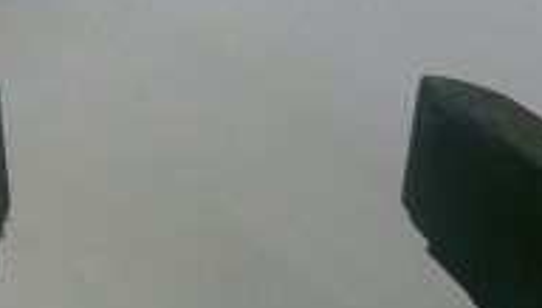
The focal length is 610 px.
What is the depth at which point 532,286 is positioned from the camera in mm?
86

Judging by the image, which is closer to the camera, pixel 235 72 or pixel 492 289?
pixel 492 289

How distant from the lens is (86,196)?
21.7cm

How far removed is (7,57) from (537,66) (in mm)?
225

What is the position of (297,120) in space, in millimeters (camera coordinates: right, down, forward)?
(10, -14, 248)

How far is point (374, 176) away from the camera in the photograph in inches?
9.33

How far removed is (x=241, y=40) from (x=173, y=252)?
0.104 metres

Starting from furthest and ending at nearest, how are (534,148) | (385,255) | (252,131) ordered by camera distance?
1. (252,131)
2. (385,255)
3. (534,148)

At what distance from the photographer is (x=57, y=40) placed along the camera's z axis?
257mm

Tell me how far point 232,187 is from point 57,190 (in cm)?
6.5

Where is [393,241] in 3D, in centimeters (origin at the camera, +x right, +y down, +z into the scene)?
(4.1, 3.0, 22.3)

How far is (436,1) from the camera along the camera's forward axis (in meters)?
0.295

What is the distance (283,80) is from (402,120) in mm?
49

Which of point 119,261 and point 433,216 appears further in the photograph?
point 119,261

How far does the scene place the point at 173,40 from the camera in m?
0.264

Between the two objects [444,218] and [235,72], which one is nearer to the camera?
[444,218]

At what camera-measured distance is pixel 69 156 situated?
0.225 metres

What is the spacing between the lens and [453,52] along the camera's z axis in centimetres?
27.7

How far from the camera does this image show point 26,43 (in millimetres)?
255

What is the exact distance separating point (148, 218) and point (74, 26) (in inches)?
4.06

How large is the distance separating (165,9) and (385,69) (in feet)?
0.327

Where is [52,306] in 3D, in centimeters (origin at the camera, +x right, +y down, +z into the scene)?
(-7.2, 5.0, 19.4)

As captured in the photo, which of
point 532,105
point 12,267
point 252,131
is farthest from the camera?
point 532,105
